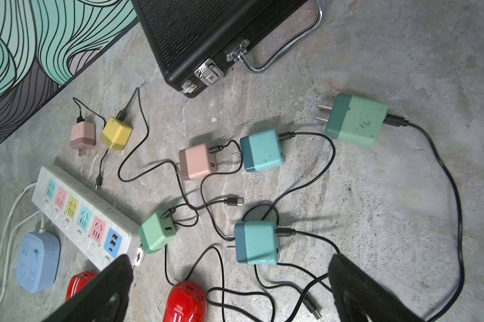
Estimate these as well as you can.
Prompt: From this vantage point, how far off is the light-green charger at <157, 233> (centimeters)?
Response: 27.5cm

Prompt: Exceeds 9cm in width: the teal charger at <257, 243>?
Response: no

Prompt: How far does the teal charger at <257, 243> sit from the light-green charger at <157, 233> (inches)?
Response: 5.6in

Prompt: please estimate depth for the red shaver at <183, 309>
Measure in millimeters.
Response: 243mm

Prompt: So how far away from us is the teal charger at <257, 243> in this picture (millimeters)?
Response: 217mm

